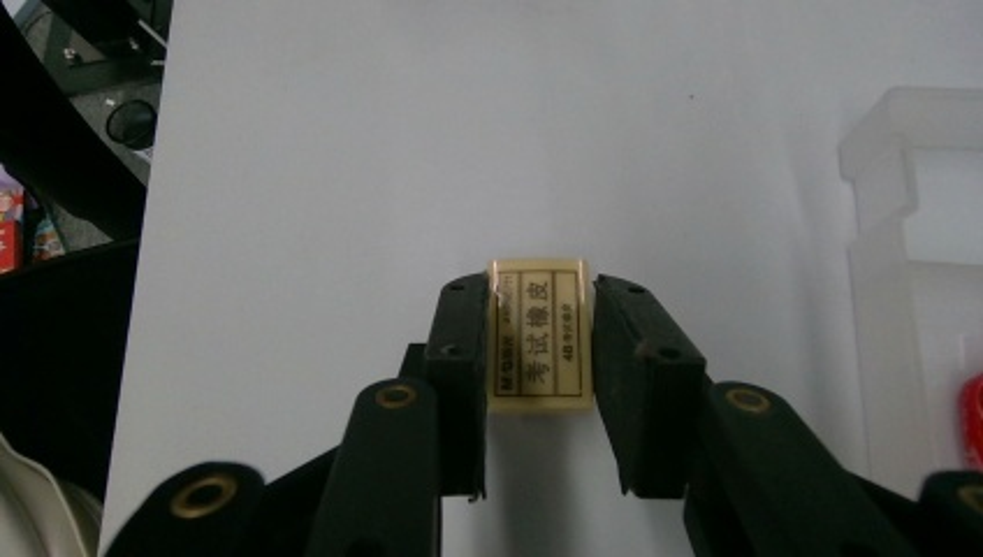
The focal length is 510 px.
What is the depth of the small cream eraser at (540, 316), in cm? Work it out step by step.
Physical size: about 2.8 cm
Edges: (540, 261), (540, 411)
Size in pixels = 411 - 261 = 150 px
Distance = focal length * physical size / size in pixels = 510 * 2.8 / 150 = 9.5 cm
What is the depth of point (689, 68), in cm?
14.4
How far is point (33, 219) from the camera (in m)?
0.990
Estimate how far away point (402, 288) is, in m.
0.132
